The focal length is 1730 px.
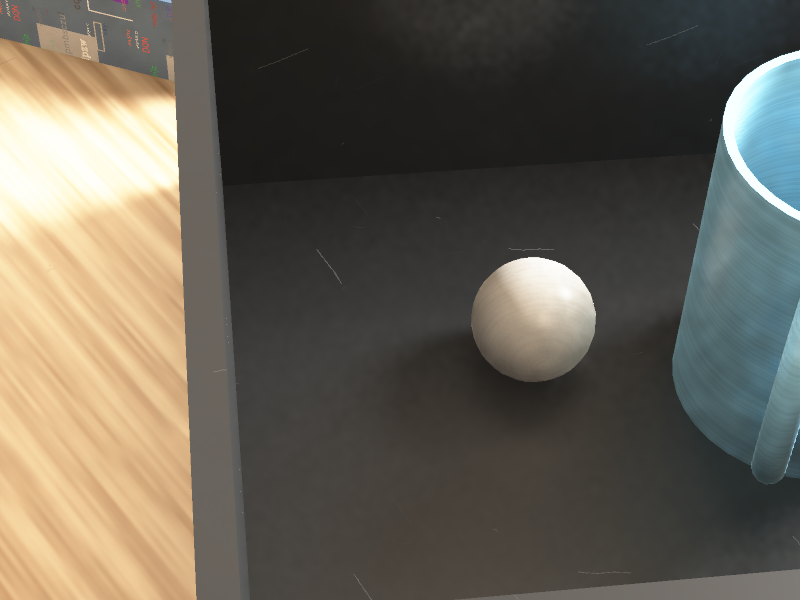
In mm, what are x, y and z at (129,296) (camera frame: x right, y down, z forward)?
(-92, -1, 589)

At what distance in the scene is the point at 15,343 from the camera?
0.57 meters

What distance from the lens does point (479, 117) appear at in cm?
61.1

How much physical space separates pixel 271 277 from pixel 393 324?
0.05 metres

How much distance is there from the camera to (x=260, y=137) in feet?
1.99

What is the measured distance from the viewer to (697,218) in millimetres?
615

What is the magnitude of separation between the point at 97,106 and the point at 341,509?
0.21m

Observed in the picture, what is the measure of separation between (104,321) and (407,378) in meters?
0.10

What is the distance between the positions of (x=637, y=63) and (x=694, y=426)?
132mm

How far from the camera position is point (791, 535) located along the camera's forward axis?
524 mm

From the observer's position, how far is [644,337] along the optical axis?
1.892 ft

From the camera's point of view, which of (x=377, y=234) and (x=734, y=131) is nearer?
(x=734, y=131)

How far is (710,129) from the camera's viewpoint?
0.63 meters

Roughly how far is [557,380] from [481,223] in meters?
0.07

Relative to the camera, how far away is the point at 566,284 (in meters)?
0.54

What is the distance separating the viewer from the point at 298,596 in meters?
0.51

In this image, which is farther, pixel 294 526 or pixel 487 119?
pixel 487 119

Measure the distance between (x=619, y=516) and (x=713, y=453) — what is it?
4.0 centimetres

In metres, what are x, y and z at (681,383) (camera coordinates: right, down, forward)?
(0.090, 0.027, 0.555)

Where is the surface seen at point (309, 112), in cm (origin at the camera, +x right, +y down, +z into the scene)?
(-3.1, -6.5, 60.0)
